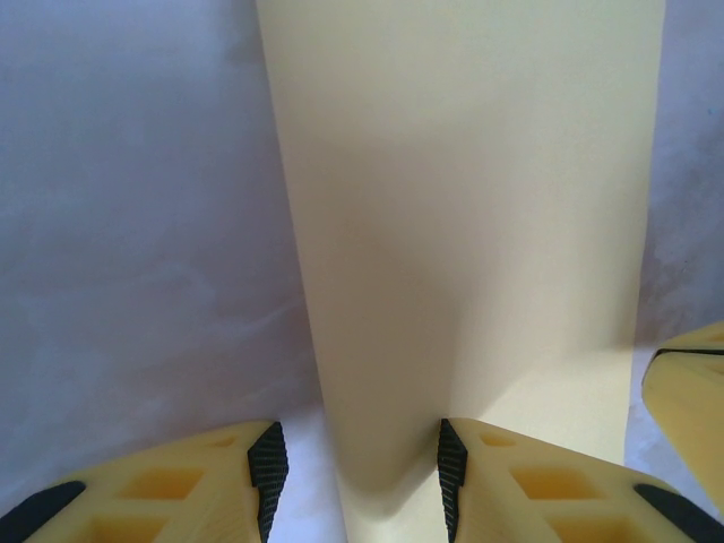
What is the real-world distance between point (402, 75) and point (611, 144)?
0.183 ft

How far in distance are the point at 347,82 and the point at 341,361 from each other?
0.176 feet

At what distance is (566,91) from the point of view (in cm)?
9.4

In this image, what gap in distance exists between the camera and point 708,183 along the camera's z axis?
118 mm

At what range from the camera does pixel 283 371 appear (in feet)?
0.29

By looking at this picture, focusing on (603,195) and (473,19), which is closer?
(473,19)

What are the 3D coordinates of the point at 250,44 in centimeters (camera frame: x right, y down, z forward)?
(-1.6, -3.6, 7.0)

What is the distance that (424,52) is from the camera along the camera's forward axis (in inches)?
3.16

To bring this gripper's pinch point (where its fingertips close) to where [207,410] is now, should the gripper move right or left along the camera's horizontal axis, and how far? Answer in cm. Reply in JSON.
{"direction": "left", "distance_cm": 2.9}

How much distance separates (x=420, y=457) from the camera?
0.356 ft

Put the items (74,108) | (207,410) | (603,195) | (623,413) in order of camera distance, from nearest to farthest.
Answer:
1. (74,108)
2. (207,410)
3. (603,195)
4. (623,413)

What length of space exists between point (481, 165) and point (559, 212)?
0.03 meters

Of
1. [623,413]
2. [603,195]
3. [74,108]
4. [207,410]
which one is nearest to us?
[74,108]

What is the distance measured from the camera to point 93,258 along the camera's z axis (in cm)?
7.0

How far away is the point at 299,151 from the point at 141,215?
0.03 metres

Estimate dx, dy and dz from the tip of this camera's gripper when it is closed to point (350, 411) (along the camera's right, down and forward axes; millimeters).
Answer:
(-2, -5, 3)

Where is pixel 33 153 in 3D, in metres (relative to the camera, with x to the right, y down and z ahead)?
(-0.047, -0.018, 0.064)

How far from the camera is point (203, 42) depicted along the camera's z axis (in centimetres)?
6.7

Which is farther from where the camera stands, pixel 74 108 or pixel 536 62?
pixel 536 62

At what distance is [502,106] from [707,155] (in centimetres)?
6.8

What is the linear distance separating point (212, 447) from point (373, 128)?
0.206 ft

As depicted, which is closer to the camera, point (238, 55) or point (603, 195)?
point (238, 55)

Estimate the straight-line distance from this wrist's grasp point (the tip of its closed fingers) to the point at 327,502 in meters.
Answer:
0.02

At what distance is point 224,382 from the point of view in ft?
0.28

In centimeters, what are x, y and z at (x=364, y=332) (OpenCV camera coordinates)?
(0.2, 1.2, 9.2)

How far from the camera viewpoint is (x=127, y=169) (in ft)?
0.23

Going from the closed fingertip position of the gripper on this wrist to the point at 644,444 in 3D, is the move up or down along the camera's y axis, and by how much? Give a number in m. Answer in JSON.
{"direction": "down", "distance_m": 0.020}
